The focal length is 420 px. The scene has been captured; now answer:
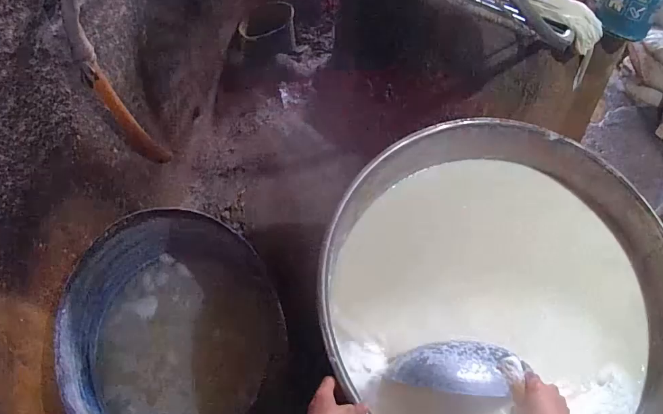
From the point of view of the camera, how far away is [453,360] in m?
0.598

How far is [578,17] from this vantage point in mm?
940

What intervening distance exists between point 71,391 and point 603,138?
252.3 cm

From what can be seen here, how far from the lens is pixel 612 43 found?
3.455ft

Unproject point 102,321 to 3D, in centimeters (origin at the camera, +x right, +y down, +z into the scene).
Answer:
(-64.9, 29.6, 100.2)

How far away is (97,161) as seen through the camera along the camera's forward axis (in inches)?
43.38

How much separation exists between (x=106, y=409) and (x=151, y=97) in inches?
40.51

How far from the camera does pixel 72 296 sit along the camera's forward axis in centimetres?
89.2

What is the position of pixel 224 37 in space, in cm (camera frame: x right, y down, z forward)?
(-53.2, -80.9, 184.3)

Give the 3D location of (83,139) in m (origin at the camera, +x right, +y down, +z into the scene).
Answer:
(-0.703, -0.200, 1.014)

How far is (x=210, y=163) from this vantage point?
5.725ft

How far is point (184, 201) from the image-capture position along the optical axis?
1.652 meters

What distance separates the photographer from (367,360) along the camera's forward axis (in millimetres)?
720

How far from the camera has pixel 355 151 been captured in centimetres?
172.9
